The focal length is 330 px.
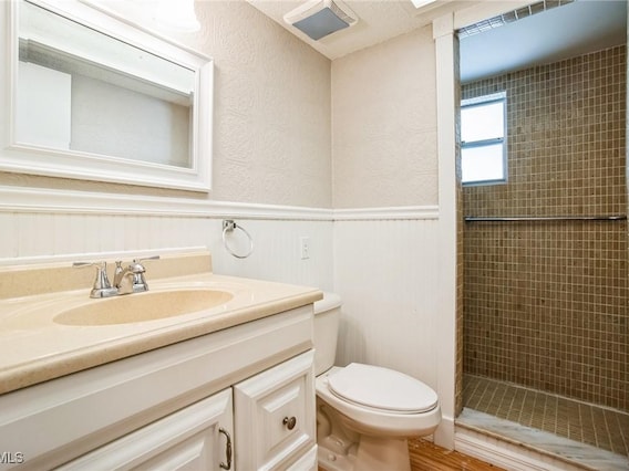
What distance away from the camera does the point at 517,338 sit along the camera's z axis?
224cm

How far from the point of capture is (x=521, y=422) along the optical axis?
1.70m

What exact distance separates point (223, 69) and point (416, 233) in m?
1.21

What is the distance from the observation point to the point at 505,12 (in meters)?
1.48

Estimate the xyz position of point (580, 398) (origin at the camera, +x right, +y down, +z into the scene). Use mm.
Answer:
(1589, 977, 2032)

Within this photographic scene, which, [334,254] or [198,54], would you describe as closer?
[198,54]

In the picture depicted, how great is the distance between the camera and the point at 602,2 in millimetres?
1602

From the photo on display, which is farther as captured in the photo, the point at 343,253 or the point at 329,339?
the point at 343,253

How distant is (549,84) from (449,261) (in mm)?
1470

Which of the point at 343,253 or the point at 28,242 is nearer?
the point at 28,242

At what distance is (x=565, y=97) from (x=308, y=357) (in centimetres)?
229

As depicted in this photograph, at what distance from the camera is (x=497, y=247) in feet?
7.60

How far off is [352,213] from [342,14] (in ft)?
3.27

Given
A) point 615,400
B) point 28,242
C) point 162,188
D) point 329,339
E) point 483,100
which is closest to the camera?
point 28,242

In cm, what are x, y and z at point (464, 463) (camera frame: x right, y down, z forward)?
(68, 104, 152)

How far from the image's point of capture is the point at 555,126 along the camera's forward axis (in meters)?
2.13

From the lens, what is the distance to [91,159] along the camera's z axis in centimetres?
98

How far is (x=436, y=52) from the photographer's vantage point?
1638 mm

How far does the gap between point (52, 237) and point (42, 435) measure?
65 cm

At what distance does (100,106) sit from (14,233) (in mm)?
454

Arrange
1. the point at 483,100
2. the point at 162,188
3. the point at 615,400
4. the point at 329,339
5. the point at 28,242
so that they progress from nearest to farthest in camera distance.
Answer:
1. the point at 28,242
2. the point at 162,188
3. the point at 329,339
4. the point at 615,400
5. the point at 483,100

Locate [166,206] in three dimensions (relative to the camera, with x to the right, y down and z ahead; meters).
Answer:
(-0.54, -0.11, 1.18)

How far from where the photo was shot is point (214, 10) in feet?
4.42
